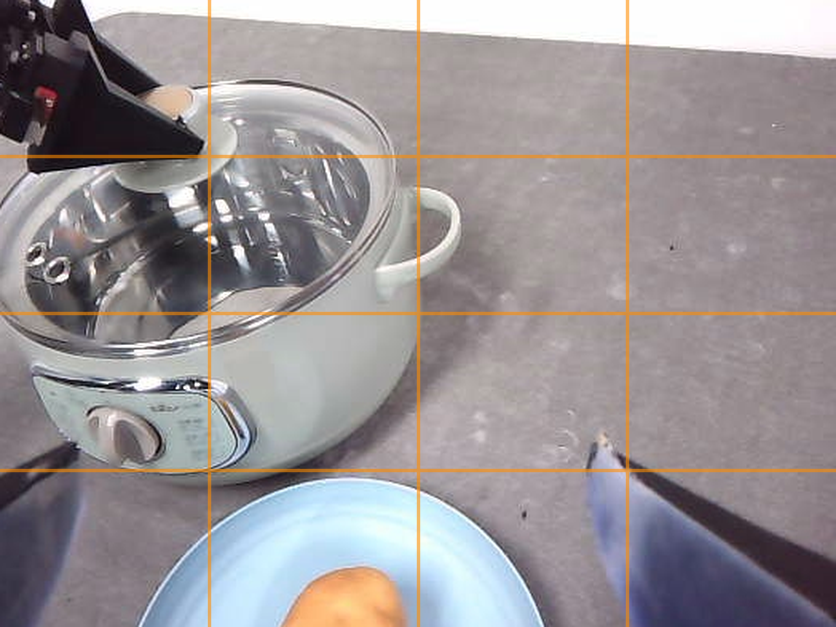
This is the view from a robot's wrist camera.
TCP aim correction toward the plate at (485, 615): right by 7.3cm, down by 18.9cm
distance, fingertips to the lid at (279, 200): 38.7cm
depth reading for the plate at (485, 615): 35.5cm
